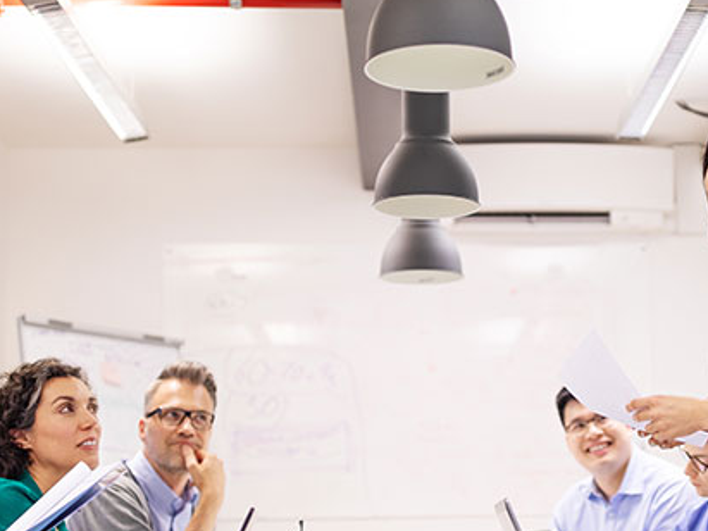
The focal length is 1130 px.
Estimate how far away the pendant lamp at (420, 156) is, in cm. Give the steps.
Edges: (426, 93), (426, 220)
Physical size ≈ 33.8 cm
Size in pixels = 220 - 93 = 127 px
Depth = focal length × physical size / size in pixels = 1130 × 33.8 / 127 = 300.7 cm
